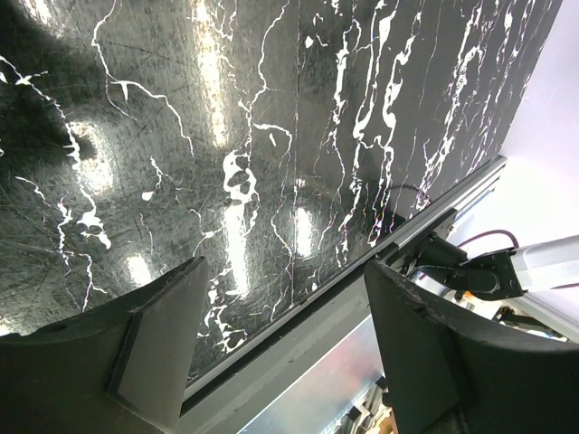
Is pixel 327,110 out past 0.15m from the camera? Yes.
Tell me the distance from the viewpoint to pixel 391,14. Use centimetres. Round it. Around 26cm.
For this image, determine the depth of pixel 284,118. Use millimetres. Around 239mm.
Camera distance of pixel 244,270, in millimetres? Around 291mm.
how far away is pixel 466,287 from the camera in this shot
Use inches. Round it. Around 20in.
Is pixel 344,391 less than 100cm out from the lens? Yes.
